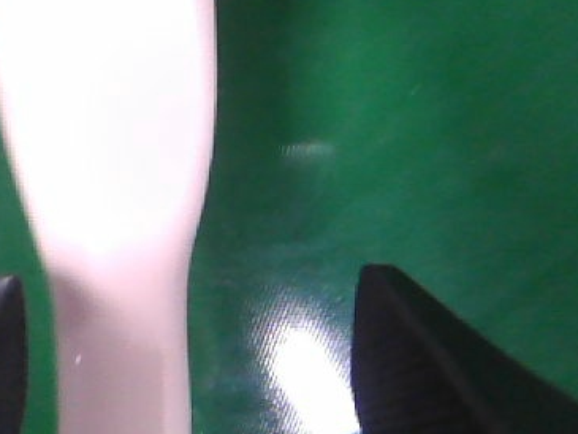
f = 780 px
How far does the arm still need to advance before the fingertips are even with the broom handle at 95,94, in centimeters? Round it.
About 2 cm along the axis.
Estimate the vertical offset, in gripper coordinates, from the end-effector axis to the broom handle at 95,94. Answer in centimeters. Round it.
Go 3 cm up.
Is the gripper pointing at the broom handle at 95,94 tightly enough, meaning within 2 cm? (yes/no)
no
